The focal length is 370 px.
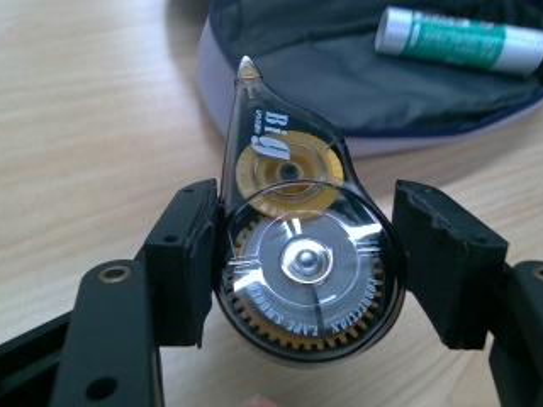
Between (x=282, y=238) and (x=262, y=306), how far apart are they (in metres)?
0.017

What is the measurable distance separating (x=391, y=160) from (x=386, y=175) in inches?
0.45

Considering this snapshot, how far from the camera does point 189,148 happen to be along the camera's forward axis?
0.188 metres

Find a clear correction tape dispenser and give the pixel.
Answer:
(306,262)

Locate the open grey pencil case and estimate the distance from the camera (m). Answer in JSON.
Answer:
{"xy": [335, 85], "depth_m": 0.214}

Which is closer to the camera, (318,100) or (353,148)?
(353,148)

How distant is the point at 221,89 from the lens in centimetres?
17.1

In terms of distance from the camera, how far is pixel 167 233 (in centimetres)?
7.7

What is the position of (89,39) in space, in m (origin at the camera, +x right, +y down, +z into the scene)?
(-0.115, -0.103, 0.229)

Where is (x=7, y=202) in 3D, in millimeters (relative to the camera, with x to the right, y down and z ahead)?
(-117, 0, 161)

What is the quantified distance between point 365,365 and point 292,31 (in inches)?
7.69

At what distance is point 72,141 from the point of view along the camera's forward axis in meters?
0.183

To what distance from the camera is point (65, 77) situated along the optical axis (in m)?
0.208

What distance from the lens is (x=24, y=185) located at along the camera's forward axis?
0.167m

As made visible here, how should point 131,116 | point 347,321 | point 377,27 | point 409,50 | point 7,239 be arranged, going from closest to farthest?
point 347,321, point 7,239, point 131,116, point 409,50, point 377,27

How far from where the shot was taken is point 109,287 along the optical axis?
0.215 feet

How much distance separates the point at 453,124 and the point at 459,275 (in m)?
0.150

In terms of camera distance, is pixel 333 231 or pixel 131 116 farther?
pixel 131 116

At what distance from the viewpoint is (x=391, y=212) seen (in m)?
0.179
